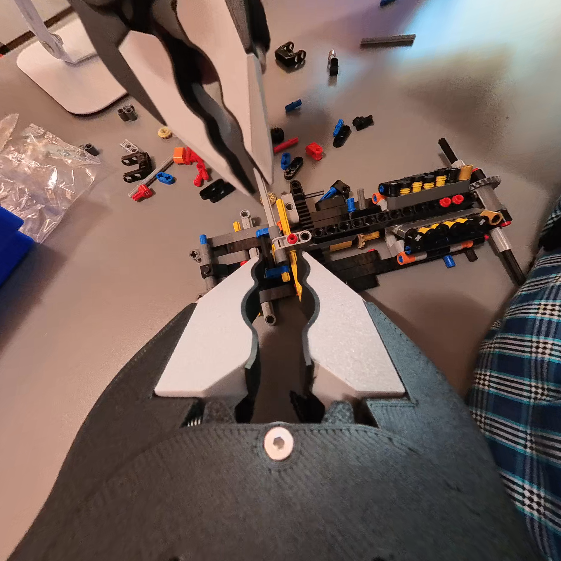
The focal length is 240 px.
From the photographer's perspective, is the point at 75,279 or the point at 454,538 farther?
the point at 75,279

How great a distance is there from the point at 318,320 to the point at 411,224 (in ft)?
0.368

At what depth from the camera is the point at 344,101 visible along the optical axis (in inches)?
8.91

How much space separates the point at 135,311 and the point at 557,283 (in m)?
0.253

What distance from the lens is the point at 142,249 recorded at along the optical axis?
0.607ft

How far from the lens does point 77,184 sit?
205 millimetres

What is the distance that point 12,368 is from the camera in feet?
0.523

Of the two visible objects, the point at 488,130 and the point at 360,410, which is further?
the point at 488,130

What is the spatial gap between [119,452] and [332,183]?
20.2 cm

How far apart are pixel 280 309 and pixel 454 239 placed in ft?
0.386

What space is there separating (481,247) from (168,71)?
0.750ft

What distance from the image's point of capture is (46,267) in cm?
18.4

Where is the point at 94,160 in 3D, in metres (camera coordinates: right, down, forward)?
(-0.161, -0.104, 0.204)

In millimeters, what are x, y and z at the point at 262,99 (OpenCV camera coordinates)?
(-10, -105, 137)

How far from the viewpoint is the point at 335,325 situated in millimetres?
84

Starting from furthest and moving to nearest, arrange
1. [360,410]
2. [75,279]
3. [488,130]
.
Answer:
[488,130]
[75,279]
[360,410]

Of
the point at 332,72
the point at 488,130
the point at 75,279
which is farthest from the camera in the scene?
the point at 332,72

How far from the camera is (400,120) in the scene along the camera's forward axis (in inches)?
8.41

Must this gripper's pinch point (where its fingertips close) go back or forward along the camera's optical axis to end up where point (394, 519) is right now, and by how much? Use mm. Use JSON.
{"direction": "back", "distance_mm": 112}

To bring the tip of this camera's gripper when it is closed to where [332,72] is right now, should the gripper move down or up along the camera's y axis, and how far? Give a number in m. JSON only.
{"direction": "up", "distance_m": 0.192}

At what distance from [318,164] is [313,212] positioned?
2.41 inches

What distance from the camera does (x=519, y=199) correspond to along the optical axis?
0.179m

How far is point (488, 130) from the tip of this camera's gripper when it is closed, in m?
0.219

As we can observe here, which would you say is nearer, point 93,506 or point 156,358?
point 93,506

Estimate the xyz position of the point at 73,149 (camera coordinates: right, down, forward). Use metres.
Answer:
(-0.188, -0.119, 0.214)

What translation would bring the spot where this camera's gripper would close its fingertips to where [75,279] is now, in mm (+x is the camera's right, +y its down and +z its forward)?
(-156, 14, 28)

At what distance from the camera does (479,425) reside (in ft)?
0.385
